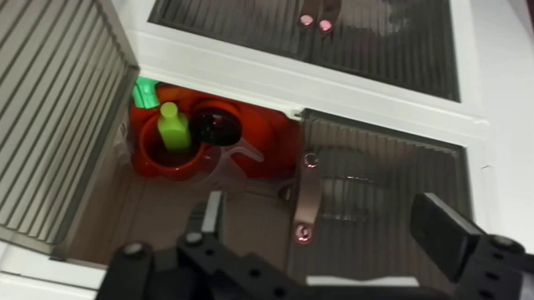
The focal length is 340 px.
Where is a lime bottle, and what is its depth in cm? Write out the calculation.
Position in the image: (173, 130)
Edge pixels: (157, 129), (188, 124)
Apparent span = √((188 − 157)² + (129 − 124)²) = 31 px
Actual span ≈ 4.2 cm
Distance from the camera = focal length × actual span ÷ apparent span = 340 × 4.2 ÷ 31 = 46.1 cm
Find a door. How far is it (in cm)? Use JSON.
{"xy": [41, 114], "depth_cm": 25.1}
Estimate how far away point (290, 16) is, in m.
0.44
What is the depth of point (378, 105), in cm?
40.0
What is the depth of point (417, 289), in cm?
9.6
